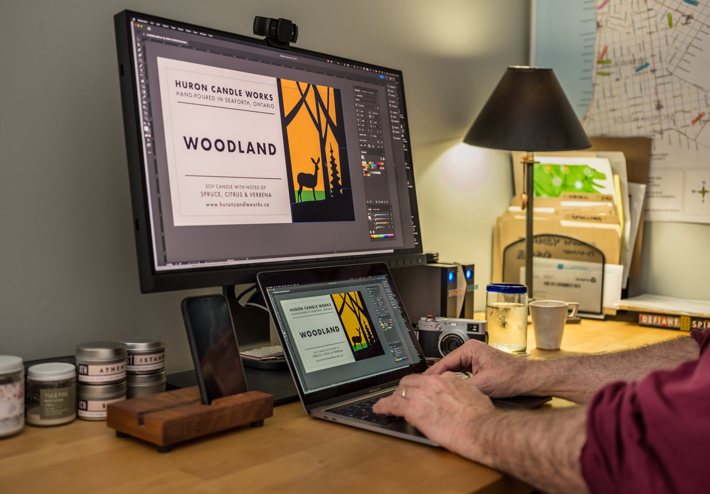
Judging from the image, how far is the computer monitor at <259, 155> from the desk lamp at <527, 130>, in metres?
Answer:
~0.828 m
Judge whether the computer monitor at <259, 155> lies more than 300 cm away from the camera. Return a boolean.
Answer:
false
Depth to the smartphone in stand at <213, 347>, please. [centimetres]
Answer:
~133.2 cm
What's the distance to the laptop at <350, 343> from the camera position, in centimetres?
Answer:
~146.9 cm
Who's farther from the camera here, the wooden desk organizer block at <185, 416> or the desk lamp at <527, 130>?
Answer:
the desk lamp
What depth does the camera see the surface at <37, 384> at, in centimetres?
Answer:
~131.3 cm
